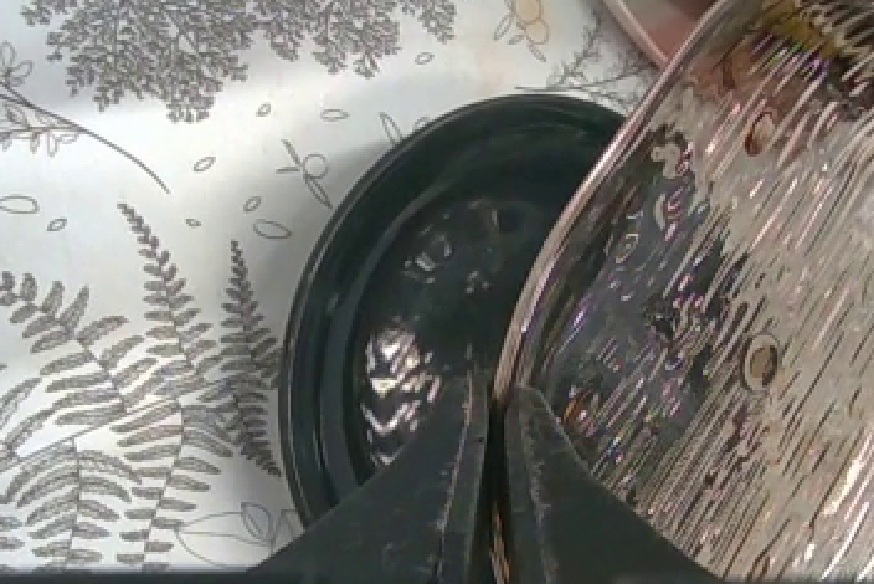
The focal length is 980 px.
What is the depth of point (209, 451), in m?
0.241
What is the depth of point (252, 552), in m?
0.247
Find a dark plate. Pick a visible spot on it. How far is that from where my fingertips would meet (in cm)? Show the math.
Where the fingertips would meet: pixel (495, 408), depth: about 14.9 cm
Dark plate: pixel (420, 262), depth: about 23.8 cm
Ahead = object depth - fingertip depth = 23.8 - 14.9 = 8.9 cm
Right of the fingertips: about -1.9 cm
Down from the fingertips: about -2.5 cm
Total distance = sqrt(ahead^2 + right^2 + down^2) = sqrt(8.9^2 + (-1.9)^2 + (-2.5)^2) = 9.4 cm
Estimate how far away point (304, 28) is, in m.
0.254
